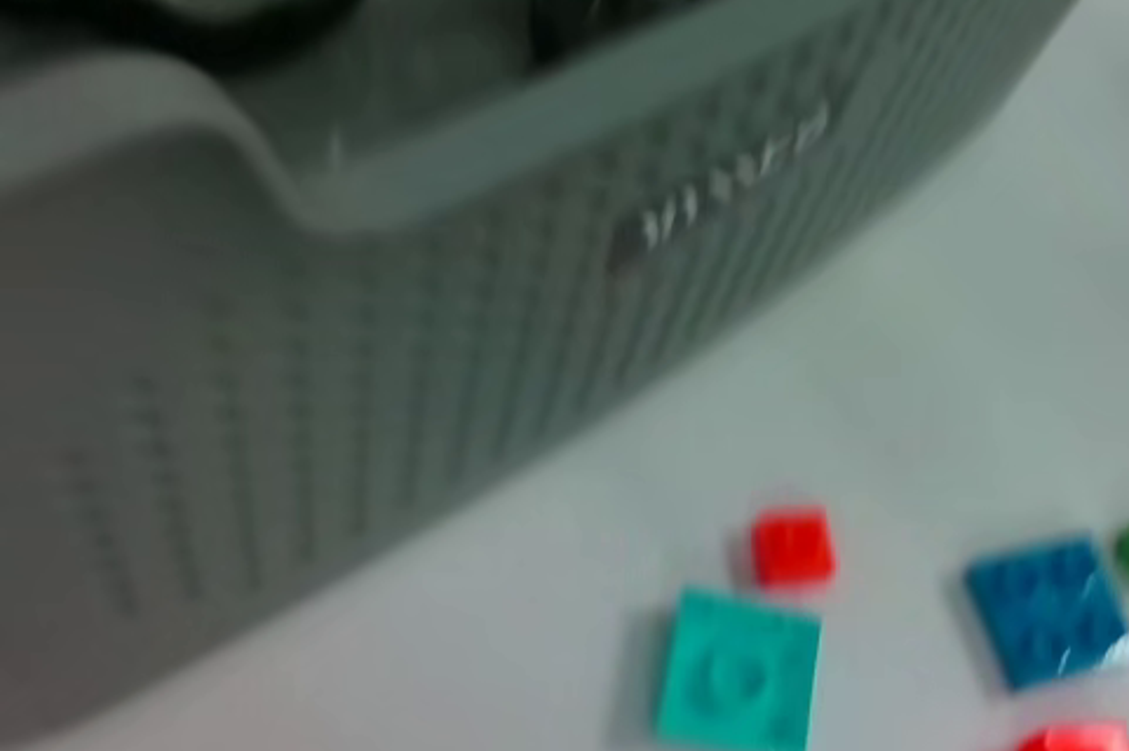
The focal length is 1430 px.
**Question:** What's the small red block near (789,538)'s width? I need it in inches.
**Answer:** Approximately 0.7 inches.

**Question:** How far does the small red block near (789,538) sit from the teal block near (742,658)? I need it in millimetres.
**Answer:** Approximately 30 millimetres.

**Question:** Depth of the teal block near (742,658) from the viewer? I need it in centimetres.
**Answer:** Approximately 31.1 centimetres.

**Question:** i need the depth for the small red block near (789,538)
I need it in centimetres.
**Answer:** Approximately 32.5 centimetres.

